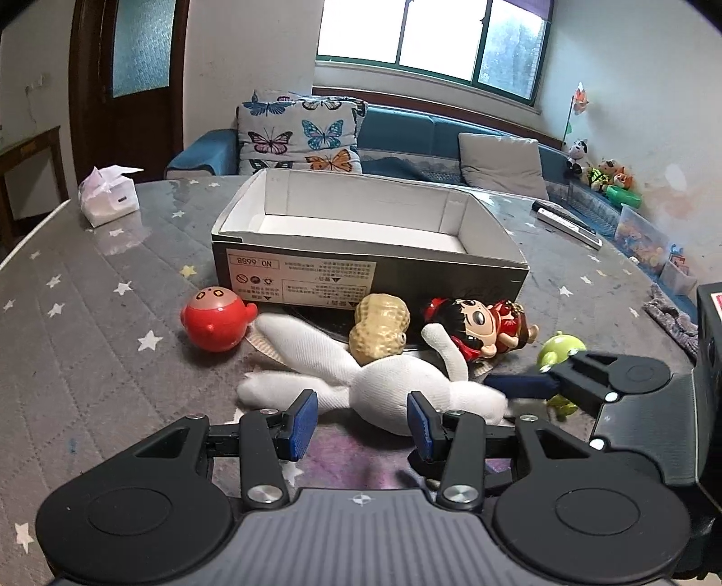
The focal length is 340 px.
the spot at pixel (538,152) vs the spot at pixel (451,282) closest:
the spot at pixel (451,282)
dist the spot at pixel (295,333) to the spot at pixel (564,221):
0.65 m
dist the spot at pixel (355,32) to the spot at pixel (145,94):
1.61 m
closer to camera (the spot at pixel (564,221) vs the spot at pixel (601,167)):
the spot at pixel (564,221)
